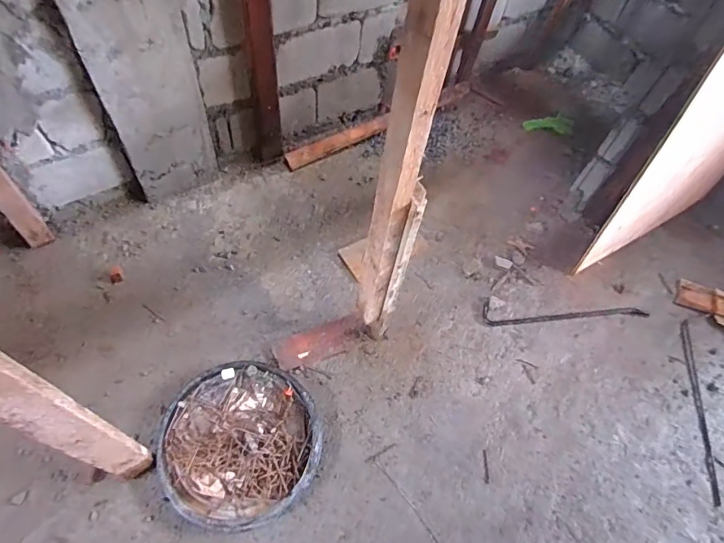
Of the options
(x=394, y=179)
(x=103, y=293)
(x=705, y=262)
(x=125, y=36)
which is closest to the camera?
(x=394, y=179)

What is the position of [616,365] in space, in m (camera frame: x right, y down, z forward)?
(0.952, 0.356, 1.683)

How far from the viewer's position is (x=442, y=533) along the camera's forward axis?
1.294m

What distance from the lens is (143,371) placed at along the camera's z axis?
147.2 centimetres

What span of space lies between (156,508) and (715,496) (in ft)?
5.869

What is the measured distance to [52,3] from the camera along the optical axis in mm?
1276

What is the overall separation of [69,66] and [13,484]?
1.314 m

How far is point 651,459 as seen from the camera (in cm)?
150.6

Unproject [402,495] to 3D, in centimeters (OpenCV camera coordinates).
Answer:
(12.4, 69.3, 133.6)

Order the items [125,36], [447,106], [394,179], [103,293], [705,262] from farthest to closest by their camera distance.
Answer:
[447,106] → [705,262] → [103,293] → [125,36] → [394,179]

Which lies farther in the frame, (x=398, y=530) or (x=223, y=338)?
(x=223, y=338)

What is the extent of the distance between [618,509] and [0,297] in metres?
2.251

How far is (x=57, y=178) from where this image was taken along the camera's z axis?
1653 millimetres

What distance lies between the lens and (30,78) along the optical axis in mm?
1385

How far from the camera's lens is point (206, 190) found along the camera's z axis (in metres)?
1.957

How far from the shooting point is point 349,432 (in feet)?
4.661

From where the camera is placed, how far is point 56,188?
1.674m

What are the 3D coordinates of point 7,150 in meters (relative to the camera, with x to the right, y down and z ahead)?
(-1.202, -0.407, 1.486)

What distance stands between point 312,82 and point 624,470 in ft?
6.261

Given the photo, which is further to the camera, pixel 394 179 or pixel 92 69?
pixel 92 69

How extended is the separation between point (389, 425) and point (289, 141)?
137.4 centimetres

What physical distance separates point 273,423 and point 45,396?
709 mm

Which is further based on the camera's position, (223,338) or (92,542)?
(223,338)
